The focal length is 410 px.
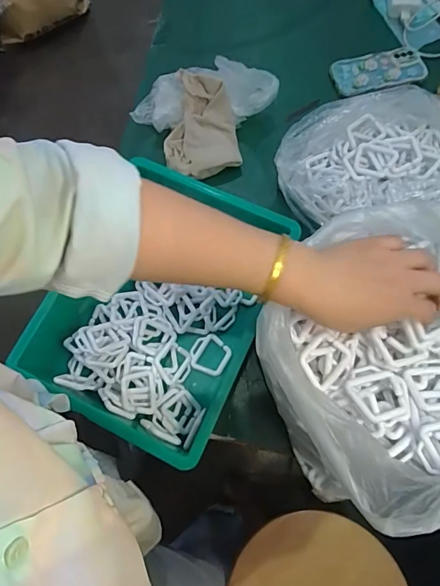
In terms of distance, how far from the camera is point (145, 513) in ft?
1.35

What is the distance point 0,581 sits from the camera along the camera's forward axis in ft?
0.57

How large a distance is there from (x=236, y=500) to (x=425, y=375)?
910mm

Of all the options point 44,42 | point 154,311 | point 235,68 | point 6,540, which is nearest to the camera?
point 6,540

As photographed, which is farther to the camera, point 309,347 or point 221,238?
point 309,347

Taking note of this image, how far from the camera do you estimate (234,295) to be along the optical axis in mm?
584

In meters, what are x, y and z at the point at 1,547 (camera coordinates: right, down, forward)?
(-0.097, 0.113, 0.180)

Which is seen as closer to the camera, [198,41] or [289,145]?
[289,145]

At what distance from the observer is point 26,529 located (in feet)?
0.63

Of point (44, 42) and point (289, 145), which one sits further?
point (44, 42)

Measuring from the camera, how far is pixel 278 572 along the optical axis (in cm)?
65.5

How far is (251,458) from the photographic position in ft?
4.13

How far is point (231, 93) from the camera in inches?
26.10

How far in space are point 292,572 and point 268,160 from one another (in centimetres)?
65.2

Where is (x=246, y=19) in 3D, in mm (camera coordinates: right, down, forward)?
(53, -550, 798)

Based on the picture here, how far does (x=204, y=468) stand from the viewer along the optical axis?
1264 millimetres

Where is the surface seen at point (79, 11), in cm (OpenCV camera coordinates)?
(-62.6, -125.1, 172.8)

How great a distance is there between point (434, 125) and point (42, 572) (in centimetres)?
69.0

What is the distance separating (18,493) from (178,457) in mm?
292

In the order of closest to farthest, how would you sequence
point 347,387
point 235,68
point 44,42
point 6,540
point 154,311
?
point 6,540
point 347,387
point 154,311
point 235,68
point 44,42

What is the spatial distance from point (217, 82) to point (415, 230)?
44.8cm

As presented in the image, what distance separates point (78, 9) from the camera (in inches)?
67.65

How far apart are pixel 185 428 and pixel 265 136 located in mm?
478
